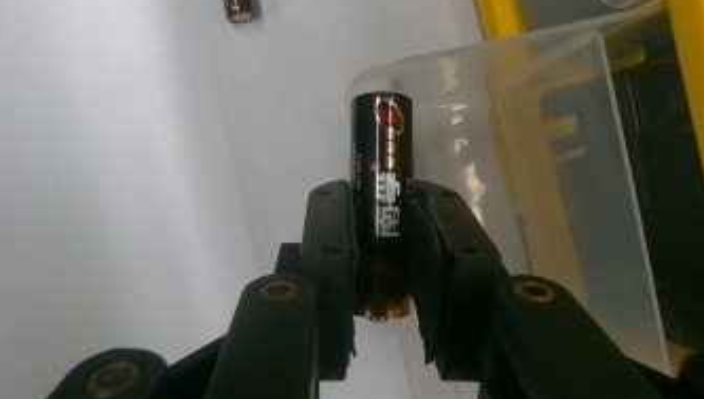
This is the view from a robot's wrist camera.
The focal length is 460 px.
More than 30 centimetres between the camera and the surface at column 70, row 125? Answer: No
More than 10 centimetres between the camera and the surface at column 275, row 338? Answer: No
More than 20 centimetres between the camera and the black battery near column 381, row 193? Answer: No
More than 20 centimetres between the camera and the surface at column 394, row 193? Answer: No
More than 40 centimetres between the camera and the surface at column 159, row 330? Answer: No
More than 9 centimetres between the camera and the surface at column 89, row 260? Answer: Yes
